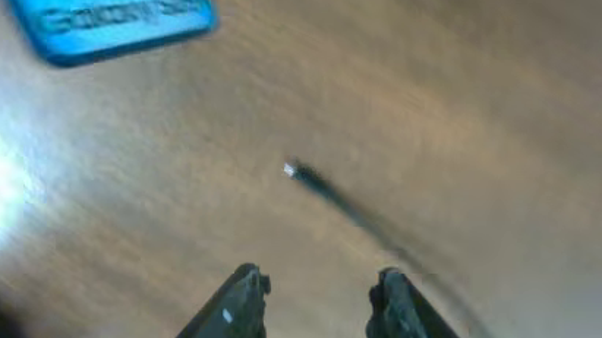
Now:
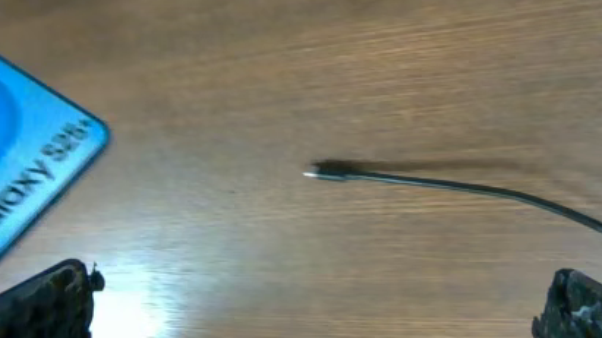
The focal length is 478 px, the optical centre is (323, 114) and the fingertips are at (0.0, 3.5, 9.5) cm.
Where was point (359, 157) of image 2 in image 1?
[335, 181]
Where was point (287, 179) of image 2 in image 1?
[264, 158]
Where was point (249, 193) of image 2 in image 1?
[220, 150]
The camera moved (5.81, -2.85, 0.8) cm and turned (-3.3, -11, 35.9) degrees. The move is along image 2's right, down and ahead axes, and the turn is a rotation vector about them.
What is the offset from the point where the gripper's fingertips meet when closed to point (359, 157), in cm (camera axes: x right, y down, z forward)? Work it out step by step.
Same point in image 1: (335, 181)
Lens distortion: small
With the camera's turn undone = (335, 181) rotated by (3.3, 11, -35.9) degrees = (452, 108)
Disparity in x = 452 - 359 = 93 px
Pixels from centre = 452 - 323 = 129 px
Depth = (focal length · move right - pixels from centre · move ahead) / disparity = (478 · 5.81 - 129 · 0.8) / 93 = (2777.18 - 103.2) / 93 = 2673.98 / 93 = 28.8 cm
Right of the camera = (x - centre x) · depth / focal length = (359 - 323) · 28.8 / 478 = 2.2 cm
Down from the camera = (y - centre y) · depth / focal length = (157 - 114) · 28.8 / 478 = 2.6 cm
Offset = (right, down, depth) - fingertips = (2.2, 2.6, 28.8) - (0.0, 3.5, 9.5) = (2.2, -0.9, 19.3) cm
Between the fingers? no
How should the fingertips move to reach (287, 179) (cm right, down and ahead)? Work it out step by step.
Same point in image 1: (264, 158)
Lens distortion: small
With the camera's turn undone = (264, 158) rotated by (3.3, 11, -35.9) degrees = (379, 130)
Disparity in x = 379 - 287 = 92 px
Pixels from centre = 379 - 323 = 56 px
Depth = (focal length · move right - pixels from centre · move ahead) / disparity = (478 · 5.81 - 56 · 0.8) / 92 = (2777.18 - 44.8) / 92 = 2732.38 / 92 = 29.7 cm
Right of the camera = (x - centre x) · depth / focal length = (287 - 323) · 29.7 / 478 = -2.2 cm
Down from the camera = (y - centre y) · depth / focal length = (179 - 114) · 29.7 / 478 = 4.0 cm
Offset = (right, down, depth) - fingertips = (-2.2, 4.0, 29.7) - (0.0, 3.5, 9.5) = (-2.2, 0.5, 20.2) cm
Between the fingers? no
